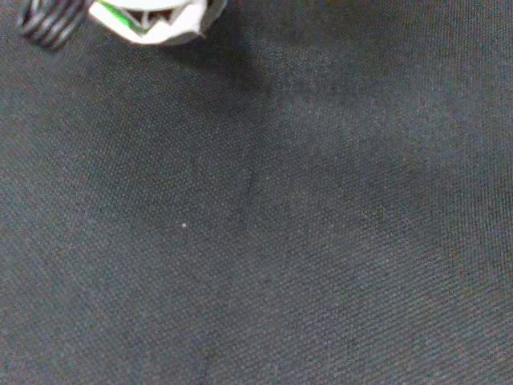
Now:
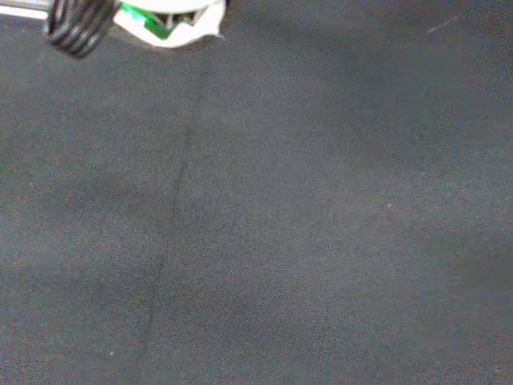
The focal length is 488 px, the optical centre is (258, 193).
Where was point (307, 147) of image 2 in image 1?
out of view
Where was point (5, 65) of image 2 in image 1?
out of view
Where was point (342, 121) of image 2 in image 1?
out of view
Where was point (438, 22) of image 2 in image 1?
out of view
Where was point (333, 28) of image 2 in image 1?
out of view
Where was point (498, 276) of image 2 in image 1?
out of view
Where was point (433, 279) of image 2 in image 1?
out of view
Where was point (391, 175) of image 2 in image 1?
out of view
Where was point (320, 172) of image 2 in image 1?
out of view
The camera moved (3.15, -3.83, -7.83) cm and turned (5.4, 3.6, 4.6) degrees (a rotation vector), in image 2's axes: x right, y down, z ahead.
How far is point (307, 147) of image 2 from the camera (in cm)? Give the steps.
Match in image 1: out of view, so can't triangulate
Depth ≈ 22.7 cm
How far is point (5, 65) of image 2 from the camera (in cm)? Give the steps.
Match in image 1: out of view, so can't triangulate
Depth ≈ 23.7 cm
